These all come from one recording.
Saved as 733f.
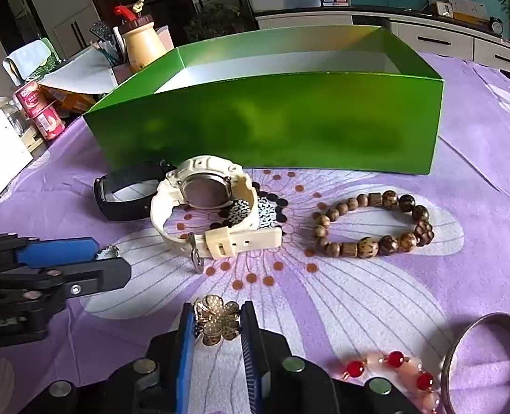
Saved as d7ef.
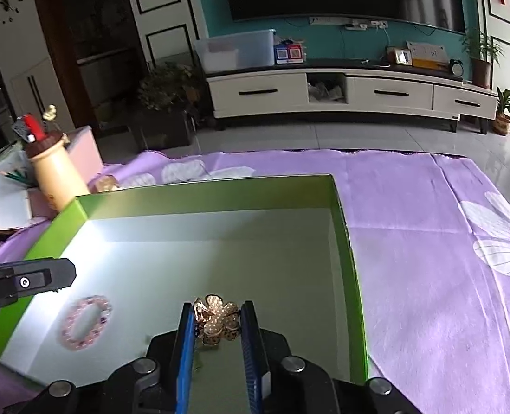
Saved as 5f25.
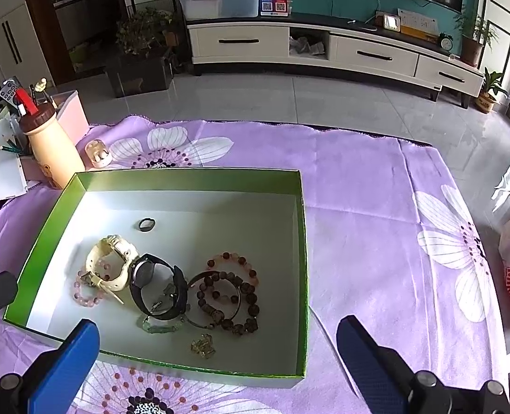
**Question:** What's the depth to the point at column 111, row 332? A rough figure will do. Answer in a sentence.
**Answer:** The distance from the camera to the point at column 111, row 332 comes out to 0.25 m.

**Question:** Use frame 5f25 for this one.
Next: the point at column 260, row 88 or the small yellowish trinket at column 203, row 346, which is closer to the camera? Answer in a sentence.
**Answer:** Comparing the point at column 260, row 88 and the small yellowish trinket at column 203, row 346, the smaller distance from the camera belongs to the small yellowish trinket at column 203, row 346.

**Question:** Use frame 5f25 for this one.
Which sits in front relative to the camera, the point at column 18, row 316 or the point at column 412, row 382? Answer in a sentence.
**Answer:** Of the point at column 18, row 316 and the point at column 412, row 382, the shallower in depth is the point at column 412, row 382.

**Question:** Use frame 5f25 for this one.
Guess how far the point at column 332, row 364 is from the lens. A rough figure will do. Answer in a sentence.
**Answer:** Along the camera's viewing axis, the point at column 332, row 364 is 0.23 m out.

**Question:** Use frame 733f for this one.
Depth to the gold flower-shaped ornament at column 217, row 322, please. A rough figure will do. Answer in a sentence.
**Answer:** The depth at the gold flower-shaped ornament at column 217, row 322 is 0.12 m.

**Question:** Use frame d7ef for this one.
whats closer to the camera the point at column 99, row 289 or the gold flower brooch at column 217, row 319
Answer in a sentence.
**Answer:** Looking at the point at column 99, row 289 and the gold flower brooch at column 217, row 319, the camera sits closer to the gold flower brooch at column 217, row 319.

